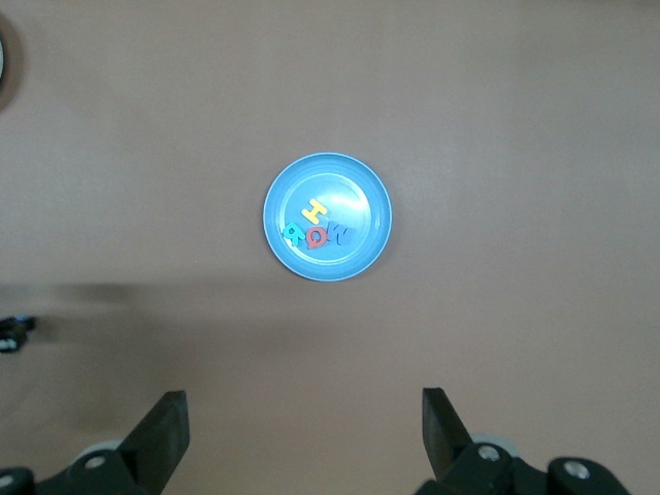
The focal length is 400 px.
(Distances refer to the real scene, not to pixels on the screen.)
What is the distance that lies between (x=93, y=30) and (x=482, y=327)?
0.776m

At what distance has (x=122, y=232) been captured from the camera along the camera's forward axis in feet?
2.092

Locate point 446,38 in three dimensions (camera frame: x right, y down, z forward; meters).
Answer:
(0.178, -0.329, 0.619)

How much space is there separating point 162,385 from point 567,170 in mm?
744

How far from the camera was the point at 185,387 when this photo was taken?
0.654m

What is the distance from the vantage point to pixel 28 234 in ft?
2.091

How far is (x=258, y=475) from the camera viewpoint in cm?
66.2

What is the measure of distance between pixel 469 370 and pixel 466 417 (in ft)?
0.259

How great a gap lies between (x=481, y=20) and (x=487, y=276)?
15.90 inches

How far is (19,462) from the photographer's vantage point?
659mm

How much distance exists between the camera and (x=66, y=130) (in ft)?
2.057

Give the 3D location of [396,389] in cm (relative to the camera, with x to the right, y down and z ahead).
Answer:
(10.5, 23.0, 65.5)

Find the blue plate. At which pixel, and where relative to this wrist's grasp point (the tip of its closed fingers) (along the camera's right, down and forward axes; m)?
(351, 190), offset (0.040, -0.152, 0.464)

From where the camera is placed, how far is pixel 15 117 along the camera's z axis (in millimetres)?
626

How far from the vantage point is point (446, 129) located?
2.062 feet
